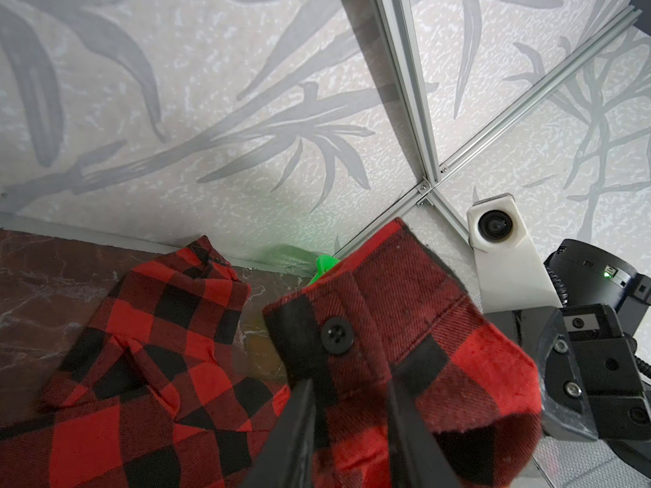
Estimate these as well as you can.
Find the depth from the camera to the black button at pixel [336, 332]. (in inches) 3.8 inches from the camera.
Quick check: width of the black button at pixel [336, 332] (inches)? Around 0.4 inches across.
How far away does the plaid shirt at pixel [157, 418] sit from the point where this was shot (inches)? Somewhere near 9.2 inches.
